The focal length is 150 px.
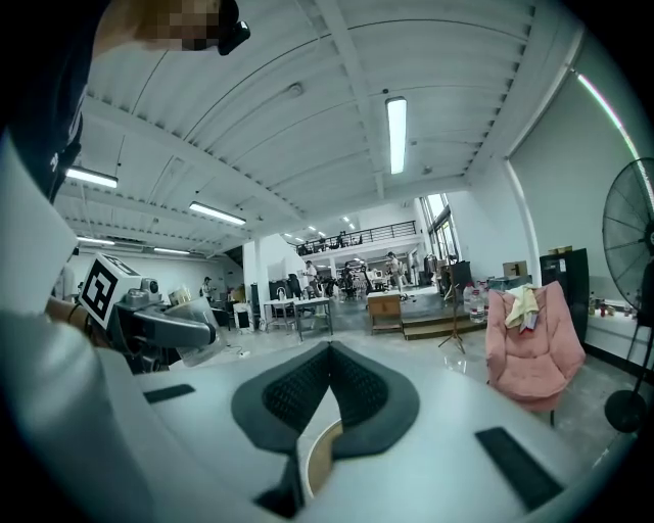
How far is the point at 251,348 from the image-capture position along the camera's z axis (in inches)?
102.40

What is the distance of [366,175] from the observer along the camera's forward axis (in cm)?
255.6

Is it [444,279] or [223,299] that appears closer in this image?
[444,279]

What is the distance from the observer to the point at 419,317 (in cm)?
266.1

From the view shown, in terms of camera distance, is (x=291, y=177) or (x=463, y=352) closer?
(x=463, y=352)

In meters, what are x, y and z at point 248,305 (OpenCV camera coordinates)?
(-2.157, 1.115, 3.743)

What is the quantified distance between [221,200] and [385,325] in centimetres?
412.8

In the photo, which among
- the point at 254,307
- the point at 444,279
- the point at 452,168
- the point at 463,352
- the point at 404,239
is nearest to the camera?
the point at 463,352

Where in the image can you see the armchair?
(532, 347)

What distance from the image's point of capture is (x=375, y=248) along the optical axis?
5226 mm

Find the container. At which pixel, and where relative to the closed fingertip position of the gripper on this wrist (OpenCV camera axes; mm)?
(202, 313), offset (-145, 6, 43)

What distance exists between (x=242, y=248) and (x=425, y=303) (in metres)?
5.573

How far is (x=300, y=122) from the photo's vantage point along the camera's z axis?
1.388 metres

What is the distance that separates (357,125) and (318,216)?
7.502 feet

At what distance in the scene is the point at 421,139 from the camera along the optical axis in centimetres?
167.6

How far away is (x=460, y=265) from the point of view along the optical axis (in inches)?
108.10

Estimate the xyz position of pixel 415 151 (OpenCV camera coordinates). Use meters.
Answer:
(1.344, -1.777, 1.938)

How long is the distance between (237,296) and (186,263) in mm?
2354

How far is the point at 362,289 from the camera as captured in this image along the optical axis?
4.587 metres
